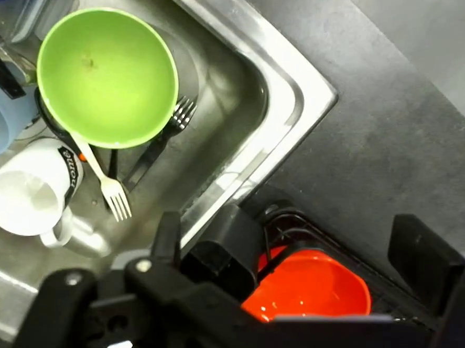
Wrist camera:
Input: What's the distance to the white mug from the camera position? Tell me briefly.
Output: Roughly 44.3 centimetres from the viewpoint.
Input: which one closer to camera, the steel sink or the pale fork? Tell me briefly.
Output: It's the steel sink.
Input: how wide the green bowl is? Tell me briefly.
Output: About 14.3 centimetres.
